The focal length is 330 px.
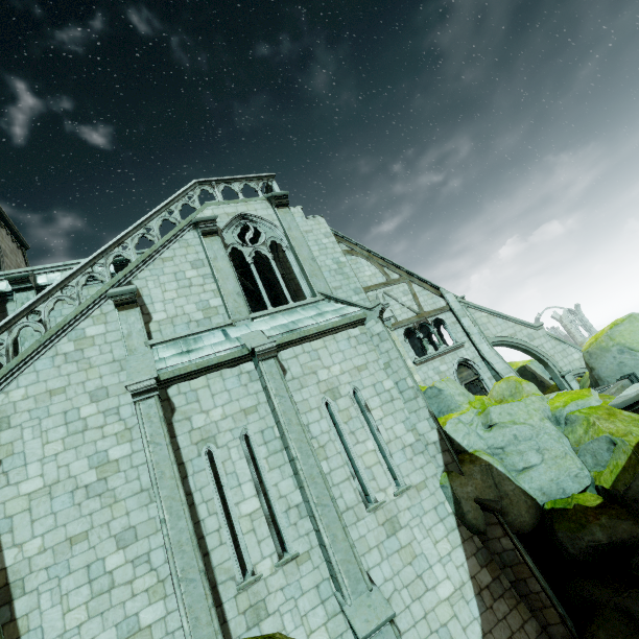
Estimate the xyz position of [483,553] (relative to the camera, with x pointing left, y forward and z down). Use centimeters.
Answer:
(-431, 894, 614)

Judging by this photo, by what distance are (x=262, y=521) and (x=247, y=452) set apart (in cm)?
159

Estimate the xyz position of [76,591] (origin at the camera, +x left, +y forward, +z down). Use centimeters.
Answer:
(531, 732, 594)

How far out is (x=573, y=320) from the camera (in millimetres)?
65749

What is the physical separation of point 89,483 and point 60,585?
1969mm

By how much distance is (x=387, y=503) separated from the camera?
898 cm

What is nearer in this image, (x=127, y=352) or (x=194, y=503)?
(x=194, y=503)

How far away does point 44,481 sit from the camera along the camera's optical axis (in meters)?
7.98

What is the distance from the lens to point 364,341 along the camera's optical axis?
1109 cm

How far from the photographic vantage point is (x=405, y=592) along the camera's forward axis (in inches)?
318

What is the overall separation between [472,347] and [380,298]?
18.1ft

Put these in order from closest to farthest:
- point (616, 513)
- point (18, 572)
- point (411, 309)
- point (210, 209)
1. point (18, 572)
2. point (616, 513)
3. point (210, 209)
4. point (411, 309)

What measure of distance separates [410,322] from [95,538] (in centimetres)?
1464

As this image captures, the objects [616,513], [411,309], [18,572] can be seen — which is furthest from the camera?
[411,309]

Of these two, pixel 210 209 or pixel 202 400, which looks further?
pixel 210 209

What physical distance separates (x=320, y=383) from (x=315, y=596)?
4.94 metres

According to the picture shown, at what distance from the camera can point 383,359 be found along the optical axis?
35.8 feet

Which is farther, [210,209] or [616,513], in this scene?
[210,209]

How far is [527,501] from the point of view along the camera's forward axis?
30.4 feet

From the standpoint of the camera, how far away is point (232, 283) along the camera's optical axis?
11.4 meters

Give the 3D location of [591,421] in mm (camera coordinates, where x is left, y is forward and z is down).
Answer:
(-7315, 9158, 2728)

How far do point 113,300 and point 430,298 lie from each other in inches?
595

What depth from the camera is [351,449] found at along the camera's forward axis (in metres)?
9.38
